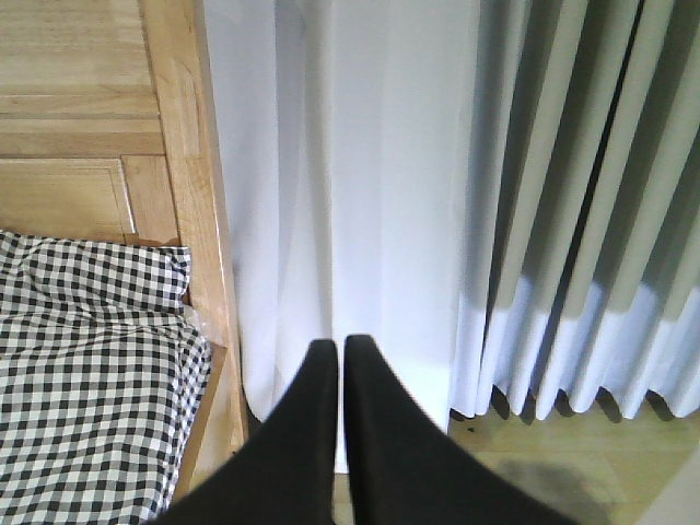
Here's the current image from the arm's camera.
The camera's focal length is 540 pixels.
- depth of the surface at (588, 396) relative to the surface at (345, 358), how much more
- about 1.176 meters
